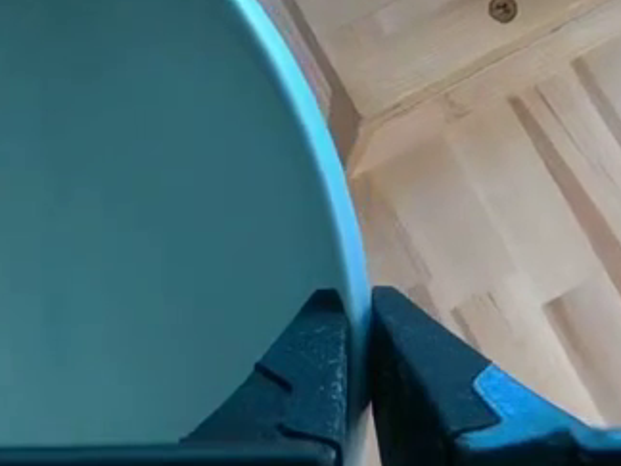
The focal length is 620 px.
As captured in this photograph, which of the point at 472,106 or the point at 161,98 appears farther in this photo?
the point at 472,106

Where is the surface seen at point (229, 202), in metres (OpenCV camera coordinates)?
(-0.016, -0.006, 0.123)

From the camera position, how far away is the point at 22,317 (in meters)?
0.167

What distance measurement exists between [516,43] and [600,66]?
20.2 centimetres

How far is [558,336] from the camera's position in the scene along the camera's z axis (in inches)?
14.06

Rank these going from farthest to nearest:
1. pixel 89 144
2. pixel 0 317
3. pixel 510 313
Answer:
1. pixel 510 313
2. pixel 0 317
3. pixel 89 144

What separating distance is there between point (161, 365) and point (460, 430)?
96 mm

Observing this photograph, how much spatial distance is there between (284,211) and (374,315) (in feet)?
0.094

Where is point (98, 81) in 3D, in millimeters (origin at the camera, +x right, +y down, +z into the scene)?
(-48, -34, 137)

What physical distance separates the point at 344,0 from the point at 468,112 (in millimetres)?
186

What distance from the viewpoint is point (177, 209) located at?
0.133 m

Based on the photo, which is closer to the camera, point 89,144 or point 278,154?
point 278,154

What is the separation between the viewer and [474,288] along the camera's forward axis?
0.358 m

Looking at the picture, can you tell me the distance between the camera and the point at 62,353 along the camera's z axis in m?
0.162

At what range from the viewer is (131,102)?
0.134 m

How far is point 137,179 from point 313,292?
5.7 cm

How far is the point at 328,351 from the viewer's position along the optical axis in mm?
80

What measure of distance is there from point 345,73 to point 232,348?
0.101 meters

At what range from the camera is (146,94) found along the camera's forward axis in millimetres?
130

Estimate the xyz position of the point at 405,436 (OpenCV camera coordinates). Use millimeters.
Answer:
(12, 25, 78)

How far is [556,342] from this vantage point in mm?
357

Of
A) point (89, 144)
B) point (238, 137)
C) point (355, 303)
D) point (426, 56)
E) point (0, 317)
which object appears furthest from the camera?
point (426, 56)

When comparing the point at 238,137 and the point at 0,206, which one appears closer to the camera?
the point at 238,137
